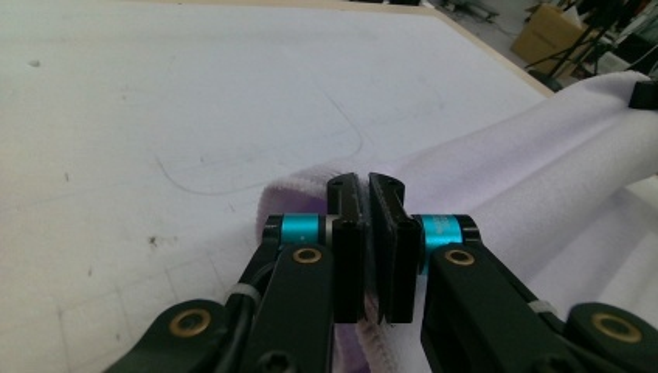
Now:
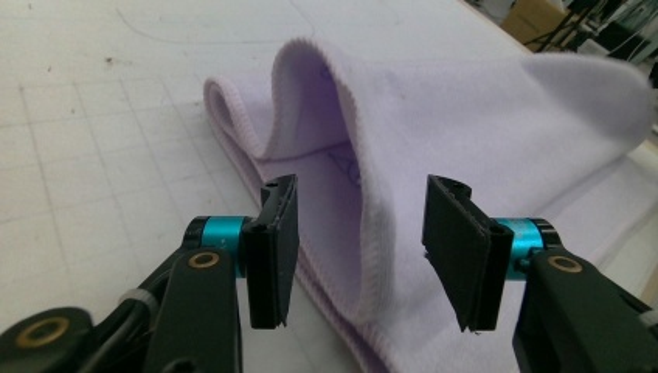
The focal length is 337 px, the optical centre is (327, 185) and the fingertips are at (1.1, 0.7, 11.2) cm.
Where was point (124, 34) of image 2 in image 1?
[166, 195]
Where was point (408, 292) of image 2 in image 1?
out of view
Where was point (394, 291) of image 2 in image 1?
out of view
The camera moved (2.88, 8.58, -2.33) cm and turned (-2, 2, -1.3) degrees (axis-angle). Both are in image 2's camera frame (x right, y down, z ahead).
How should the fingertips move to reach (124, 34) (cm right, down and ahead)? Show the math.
In image 1: (166, 195)
Lens distortion: small
Corrected for the turn = (166, 195) rotated by (2, -2, 1.3) degrees = (151, 179)
Parallax in y = 179 - 34 = 145 px
Pixels from centre = 179 - 185 = -6 px
Depth = (focal length * move down - pixels from centre * move ahead) / parallax = (337 * 8.58 - (-6) * (-2.33)) / 145 = (2891.46 - 13.98) / 145 = 2877.48 / 145 = 19.8 cm
Right of the camera = (x - centre x) * depth / focal length = (124 - 327) * 19.8 / 337 = -11.9 cm
Down from the camera = (y - centre y) * depth / focal length = (34 - 185) * 19.8 / 337 = -8.9 cm
From the fingertips = (right, down, depth) - fingertips = (-11.9, -8.9, 19.8) - (1.1, 0.7, 11.2) = (-13.0, -9.6, 8.6) cm
Between the fingers? no
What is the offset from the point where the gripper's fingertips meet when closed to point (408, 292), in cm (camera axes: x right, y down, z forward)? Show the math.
In image 1: out of view, so can't triangulate
Depth by eye ~ 12.2 cm
Right of the camera = (x - centre x) * depth / focal length = (408 - 327) * 12.2 / 337 = 2.9 cm
Down from the camera = (y - centre y) * depth / focal length = (292 - 185) * 12.2 / 337 = 3.9 cm
From the fingertips = (right, down, depth) - fingertips = (2.9, 3.9, 12.2) - (1.1, 0.7, 11.2) = (1.8, 3.2, 1.0) cm
Between the fingers? no
